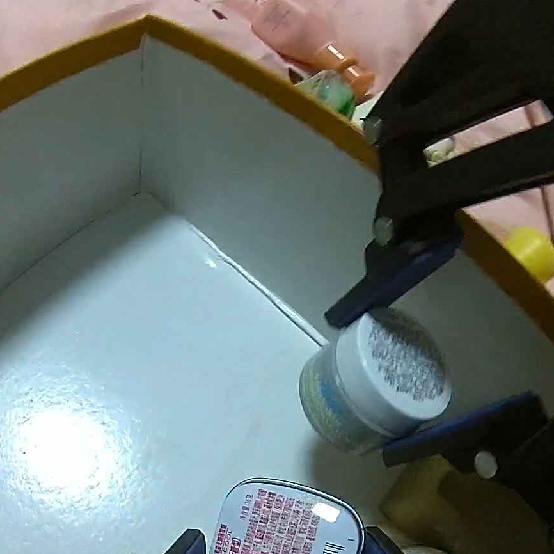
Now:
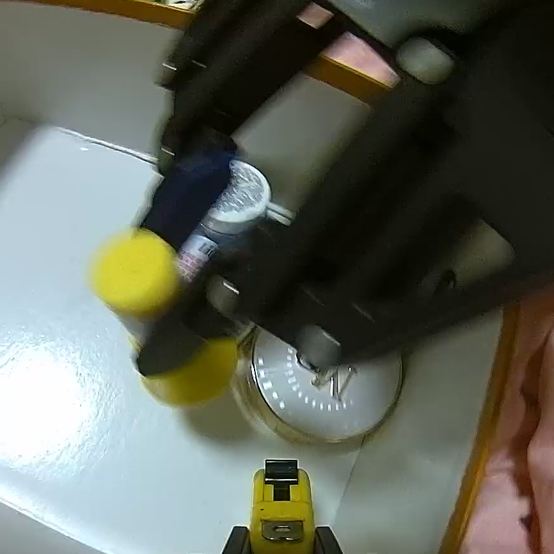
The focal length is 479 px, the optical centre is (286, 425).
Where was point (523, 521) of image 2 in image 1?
out of view
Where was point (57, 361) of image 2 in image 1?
[111, 513]
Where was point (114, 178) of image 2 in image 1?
[236, 307]
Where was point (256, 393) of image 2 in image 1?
out of view
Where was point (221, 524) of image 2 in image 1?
out of view
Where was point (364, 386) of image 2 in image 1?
out of view
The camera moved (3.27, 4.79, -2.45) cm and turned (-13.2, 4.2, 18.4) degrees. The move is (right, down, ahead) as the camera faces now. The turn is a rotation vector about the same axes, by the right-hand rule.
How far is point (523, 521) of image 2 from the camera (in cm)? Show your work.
Same point in image 1: out of view, so can't triangulate
Estimated depth: about 22.9 cm
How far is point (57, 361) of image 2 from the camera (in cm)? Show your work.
Same point in image 1: (111, 513)
Lens distortion: too large to triangulate
Estimated depth: about 21.1 cm
